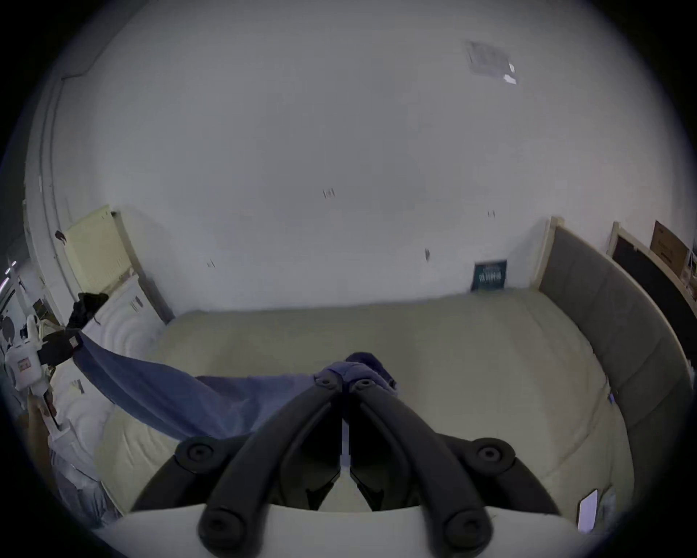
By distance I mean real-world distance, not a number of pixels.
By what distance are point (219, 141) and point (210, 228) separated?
14.75 inches

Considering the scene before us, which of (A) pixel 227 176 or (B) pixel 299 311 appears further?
(B) pixel 299 311

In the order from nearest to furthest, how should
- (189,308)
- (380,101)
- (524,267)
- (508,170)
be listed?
(380,101)
(508,170)
(524,267)
(189,308)

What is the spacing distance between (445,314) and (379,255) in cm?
34.2

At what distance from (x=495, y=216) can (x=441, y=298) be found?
1.327 ft

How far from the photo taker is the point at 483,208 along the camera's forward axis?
63.2cm

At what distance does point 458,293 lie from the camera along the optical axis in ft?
2.68

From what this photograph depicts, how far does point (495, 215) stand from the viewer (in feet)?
2.10

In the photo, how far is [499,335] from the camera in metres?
0.57

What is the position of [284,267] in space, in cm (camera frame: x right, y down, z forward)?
(-26.5, -4.9, 83.0)

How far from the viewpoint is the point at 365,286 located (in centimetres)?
84.9

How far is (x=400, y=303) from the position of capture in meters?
0.83

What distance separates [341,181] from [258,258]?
46.2 centimetres

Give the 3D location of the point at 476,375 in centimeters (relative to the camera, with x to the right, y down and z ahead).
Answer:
(36.6, 27.3, 47.5)

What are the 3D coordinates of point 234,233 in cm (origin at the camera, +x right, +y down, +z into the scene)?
(-47.2, -19.3, 75.9)

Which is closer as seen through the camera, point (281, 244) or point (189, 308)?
point (281, 244)

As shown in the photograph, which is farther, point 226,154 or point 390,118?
point 226,154

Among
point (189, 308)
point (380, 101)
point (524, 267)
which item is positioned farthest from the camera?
point (189, 308)

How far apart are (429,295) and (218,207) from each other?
95.7 centimetres

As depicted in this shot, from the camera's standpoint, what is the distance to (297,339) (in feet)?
2.42

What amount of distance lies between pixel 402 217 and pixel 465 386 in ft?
1.88

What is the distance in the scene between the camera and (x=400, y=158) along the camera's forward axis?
577mm

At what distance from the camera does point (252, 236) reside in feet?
2.50
